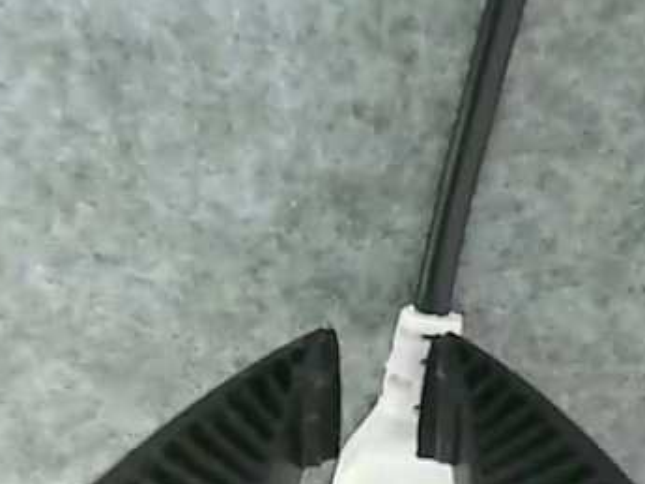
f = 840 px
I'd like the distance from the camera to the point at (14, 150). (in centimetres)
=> 13 cm
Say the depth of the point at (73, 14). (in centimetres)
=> 12 cm
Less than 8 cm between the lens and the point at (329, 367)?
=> no
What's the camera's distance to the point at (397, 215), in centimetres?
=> 13 cm
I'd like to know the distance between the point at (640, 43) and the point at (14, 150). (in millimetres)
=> 90 mm
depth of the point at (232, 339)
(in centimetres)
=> 13 cm
